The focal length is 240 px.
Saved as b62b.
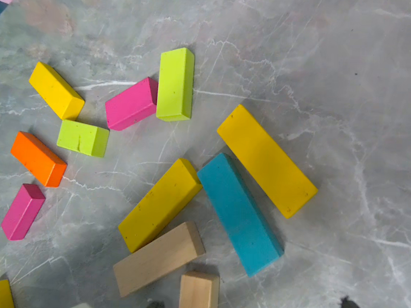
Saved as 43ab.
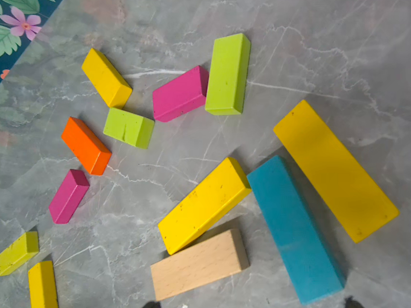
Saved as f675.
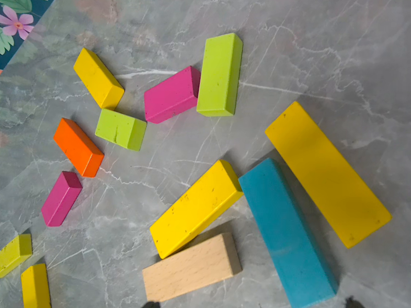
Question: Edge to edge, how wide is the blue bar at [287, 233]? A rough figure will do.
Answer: approximately 3cm

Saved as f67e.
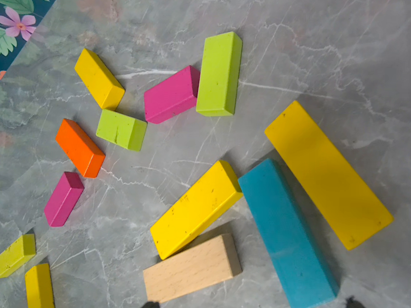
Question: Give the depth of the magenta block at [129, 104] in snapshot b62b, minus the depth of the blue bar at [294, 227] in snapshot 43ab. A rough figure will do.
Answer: 8cm

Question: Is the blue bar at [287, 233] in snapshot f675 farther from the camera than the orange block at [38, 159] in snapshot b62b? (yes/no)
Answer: no

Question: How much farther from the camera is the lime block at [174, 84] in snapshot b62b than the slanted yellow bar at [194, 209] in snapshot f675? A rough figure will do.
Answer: 3cm

